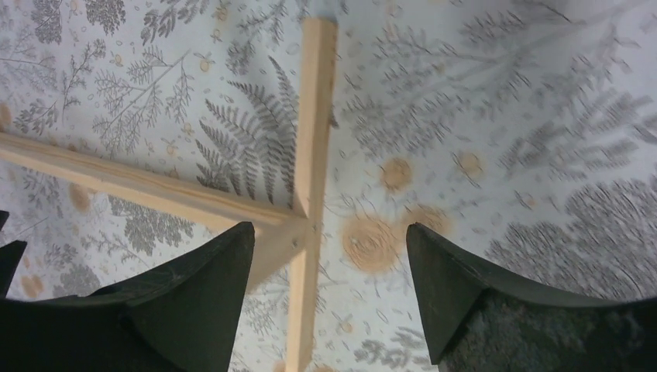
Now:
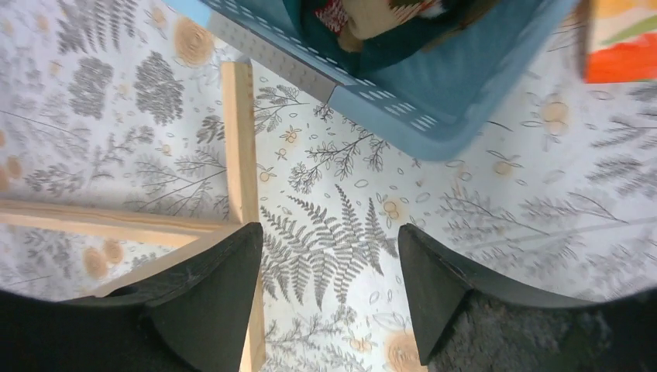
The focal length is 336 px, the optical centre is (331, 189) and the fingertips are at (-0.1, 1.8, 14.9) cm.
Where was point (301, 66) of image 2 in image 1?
out of view
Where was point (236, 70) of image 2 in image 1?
out of view
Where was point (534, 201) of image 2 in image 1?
[473, 23]
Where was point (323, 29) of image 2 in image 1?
out of view
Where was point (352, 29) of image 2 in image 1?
out of view
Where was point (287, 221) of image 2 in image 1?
[230, 110]
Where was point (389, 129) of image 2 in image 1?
out of view
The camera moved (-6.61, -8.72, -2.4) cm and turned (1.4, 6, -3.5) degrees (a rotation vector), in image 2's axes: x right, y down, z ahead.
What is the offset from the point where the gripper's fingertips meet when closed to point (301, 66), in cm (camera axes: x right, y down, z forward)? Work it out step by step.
Match in image 1: out of view, so can't triangulate
Depth ~ 15.8 cm
Right of the camera = (x - centre x) * depth / focal length = (301 - 331) * 15.8 / 336 = -1.4 cm
Down from the camera = (y - centre y) * depth / focal length = (66 - 189) * 15.8 / 336 = -5.8 cm
From the fingertips = (right, down, depth) - fingertips = (-1.4, -5.8, 15.8) - (-0.1, 1.8, 14.9) = (-1.3, -7.6, 0.9) cm
Would the fingertips close on that exact spot? no
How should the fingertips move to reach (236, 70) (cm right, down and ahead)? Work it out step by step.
Match in image 1: out of view, so can't triangulate
Depth ~ 24.7 cm
Right of the camera ~ -7.0 cm
Down from the camera ~ -8.9 cm
From the fingertips = (right, down, depth) - fingertips = (-7.0, -8.9, 24.7) - (-0.1, 1.8, 14.9) = (-6.9, -10.7, 9.8) cm
Would the fingertips close on that exact spot? no
